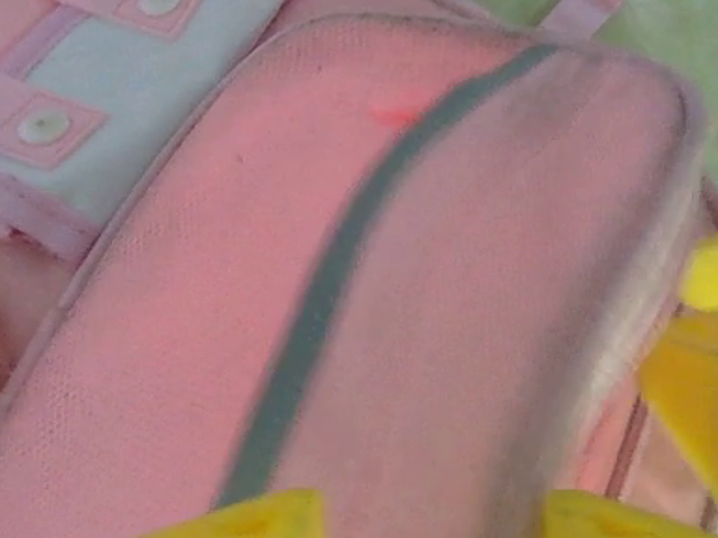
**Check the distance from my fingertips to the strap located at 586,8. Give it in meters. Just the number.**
0.362

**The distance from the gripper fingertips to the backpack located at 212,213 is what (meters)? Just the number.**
0.131

